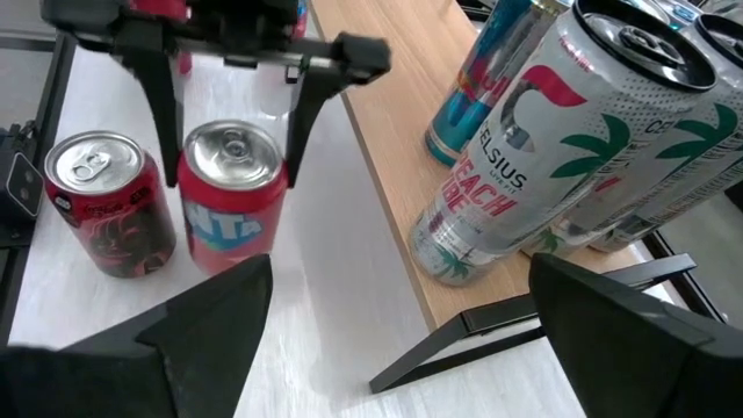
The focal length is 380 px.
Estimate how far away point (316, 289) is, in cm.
36.7
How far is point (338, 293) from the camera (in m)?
0.372
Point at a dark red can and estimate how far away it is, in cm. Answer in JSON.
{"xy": [110, 203], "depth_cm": 24.1}
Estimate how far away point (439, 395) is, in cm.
34.2
